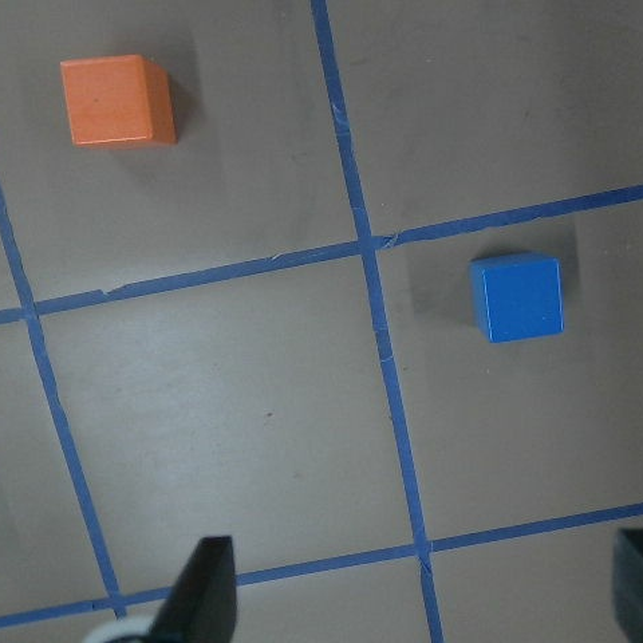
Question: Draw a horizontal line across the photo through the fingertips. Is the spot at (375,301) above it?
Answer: Yes.

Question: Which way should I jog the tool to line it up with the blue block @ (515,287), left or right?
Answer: Right.

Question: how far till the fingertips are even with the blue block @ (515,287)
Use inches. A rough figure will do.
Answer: 9 inches.

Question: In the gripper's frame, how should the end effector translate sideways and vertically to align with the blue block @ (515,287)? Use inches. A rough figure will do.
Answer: 3 inches to the right / 2 inches up.

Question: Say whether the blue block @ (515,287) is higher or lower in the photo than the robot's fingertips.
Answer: Higher.

